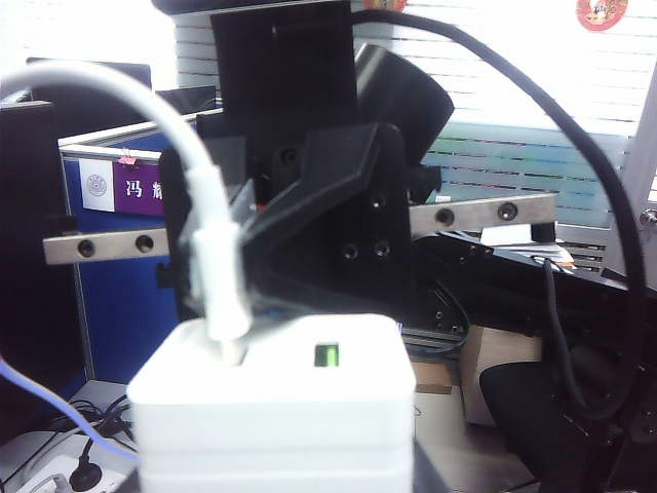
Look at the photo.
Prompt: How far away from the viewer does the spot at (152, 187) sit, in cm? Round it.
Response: 76

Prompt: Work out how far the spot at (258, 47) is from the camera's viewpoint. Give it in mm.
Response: 160

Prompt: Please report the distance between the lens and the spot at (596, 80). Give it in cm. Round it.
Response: 162

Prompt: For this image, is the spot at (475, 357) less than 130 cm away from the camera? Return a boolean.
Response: false

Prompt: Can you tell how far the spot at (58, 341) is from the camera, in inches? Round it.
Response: 24

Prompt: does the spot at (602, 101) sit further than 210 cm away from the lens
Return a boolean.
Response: false

